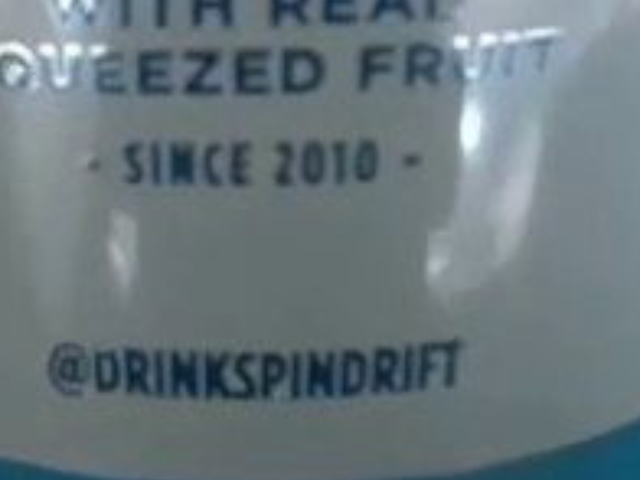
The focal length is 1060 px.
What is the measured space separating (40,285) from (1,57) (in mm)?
11

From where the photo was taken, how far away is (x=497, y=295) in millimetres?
53

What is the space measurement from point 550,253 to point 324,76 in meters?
0.015

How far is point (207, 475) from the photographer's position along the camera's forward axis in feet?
0.175

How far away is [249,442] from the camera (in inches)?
2.07

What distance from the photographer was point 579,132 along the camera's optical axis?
2.01 inches

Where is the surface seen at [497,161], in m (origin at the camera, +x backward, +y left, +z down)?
(-0.050, -0.008, -0.004)

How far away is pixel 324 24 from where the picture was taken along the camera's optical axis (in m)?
0.045

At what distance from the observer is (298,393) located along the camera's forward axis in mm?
52

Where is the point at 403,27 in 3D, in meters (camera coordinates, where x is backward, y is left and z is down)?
(-0.046, -0.003, -0.009)

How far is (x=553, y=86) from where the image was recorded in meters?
0.049

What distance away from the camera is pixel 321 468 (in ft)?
0.176

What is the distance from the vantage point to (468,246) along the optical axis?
0.168 feet

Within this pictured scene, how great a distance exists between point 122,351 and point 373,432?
13 mm

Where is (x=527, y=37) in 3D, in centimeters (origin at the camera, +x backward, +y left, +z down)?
(-4.8, -0.9, -0.9)

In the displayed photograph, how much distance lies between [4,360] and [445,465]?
0.023 meters
